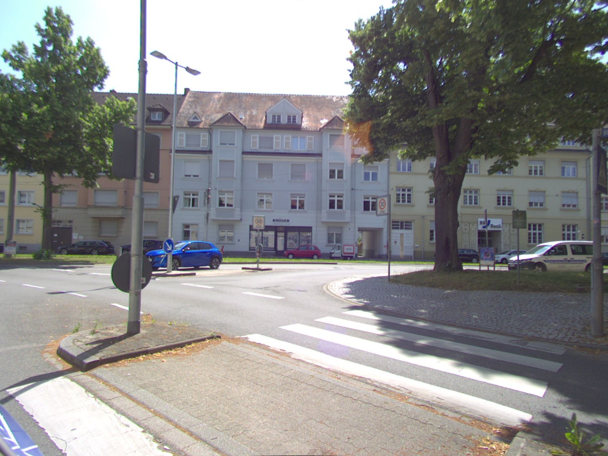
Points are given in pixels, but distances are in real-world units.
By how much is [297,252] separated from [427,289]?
25646mm

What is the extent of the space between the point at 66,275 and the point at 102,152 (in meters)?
12.1

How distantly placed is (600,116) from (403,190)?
104 feet

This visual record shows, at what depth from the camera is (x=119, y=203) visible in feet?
128

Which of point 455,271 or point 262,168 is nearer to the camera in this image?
point 455,271

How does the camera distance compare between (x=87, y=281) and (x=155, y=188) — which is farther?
(x=155, y=188)

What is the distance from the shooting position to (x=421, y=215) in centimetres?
4102

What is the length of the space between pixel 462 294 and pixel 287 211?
103 feet

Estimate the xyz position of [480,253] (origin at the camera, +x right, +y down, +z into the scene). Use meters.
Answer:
(8.81, 1.22, 19.06)

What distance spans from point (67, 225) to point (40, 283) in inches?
1423

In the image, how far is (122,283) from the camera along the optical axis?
40.1 feet

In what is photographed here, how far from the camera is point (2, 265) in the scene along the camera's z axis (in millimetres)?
19208

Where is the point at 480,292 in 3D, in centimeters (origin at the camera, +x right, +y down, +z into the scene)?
(461, 164, 996)

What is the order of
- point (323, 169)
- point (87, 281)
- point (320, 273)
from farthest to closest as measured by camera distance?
point (323, 169), point (320, 273), point (87, 281)

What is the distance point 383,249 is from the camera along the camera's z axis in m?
40.8

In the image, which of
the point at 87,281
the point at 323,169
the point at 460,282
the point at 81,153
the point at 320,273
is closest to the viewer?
the point at 460,282

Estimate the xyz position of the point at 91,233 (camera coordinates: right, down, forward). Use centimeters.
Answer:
(-2238, 56, 3957)

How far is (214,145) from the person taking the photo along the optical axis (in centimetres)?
3962

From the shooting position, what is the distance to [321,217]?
39763 millimetres

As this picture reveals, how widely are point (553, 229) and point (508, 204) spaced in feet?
18.0

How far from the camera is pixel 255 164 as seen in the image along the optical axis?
133ft

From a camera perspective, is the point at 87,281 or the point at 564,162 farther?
the point at 564,162

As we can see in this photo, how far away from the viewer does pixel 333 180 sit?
131 ft
